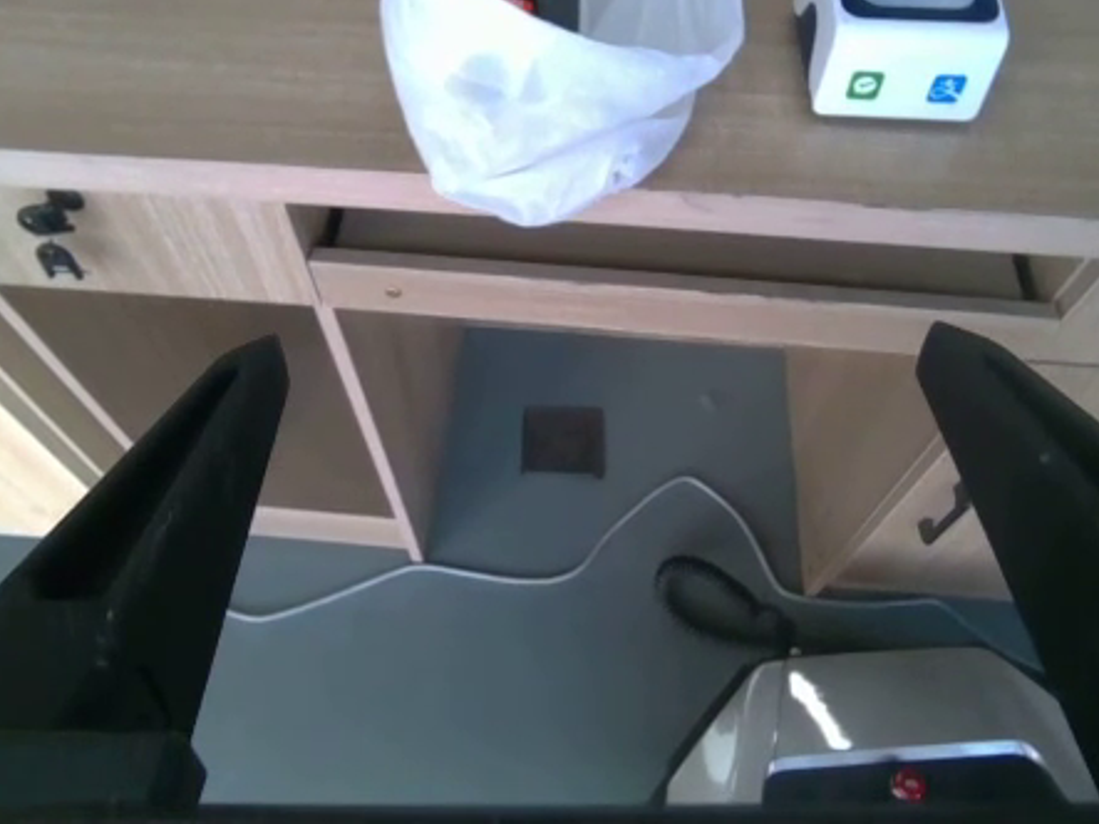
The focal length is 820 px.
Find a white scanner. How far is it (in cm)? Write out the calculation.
Location: (909, 21)
Opposite edges: (800, 27), (1008, 27)
Apparent size = 1008 - 800 = 208 px
Physical size ≈ 11.0 cm
Distance from the camera = focal length × physical size / apparent size = 820 × 11.0 / 208 = 43.4 cm
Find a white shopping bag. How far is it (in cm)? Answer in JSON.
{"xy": [537, 80], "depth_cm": 37.7}
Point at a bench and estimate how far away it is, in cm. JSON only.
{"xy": [102, 80], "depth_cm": 51.0}
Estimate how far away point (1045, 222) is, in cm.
44.4
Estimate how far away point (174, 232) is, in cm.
54.5
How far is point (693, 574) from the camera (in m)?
1.049
